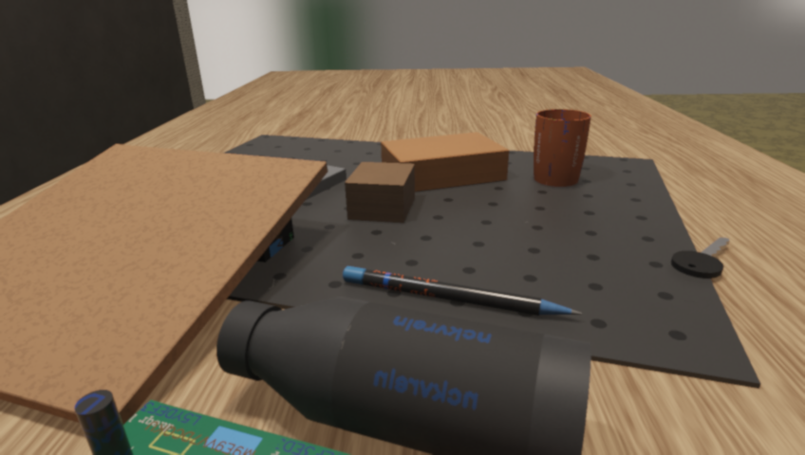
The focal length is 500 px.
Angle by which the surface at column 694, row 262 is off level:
2 degrees
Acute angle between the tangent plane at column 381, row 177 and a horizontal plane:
0 degrees
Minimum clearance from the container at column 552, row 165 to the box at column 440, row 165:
0.8 inches
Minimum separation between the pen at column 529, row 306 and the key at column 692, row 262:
3.3 inches
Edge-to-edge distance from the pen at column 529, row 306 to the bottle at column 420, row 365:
2.3 inches
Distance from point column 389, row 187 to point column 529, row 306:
5.5 inches
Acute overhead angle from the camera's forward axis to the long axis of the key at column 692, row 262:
59 degrees
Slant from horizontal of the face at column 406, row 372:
46 degrees
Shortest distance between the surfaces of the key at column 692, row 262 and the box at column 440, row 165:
6.3 inches
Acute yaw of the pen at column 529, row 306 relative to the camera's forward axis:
70 degrees
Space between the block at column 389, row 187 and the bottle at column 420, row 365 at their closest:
5.8 inches
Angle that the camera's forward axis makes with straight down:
65 degrees
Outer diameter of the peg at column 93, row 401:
0.4 inches
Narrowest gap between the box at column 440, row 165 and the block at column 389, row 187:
0.3 inches
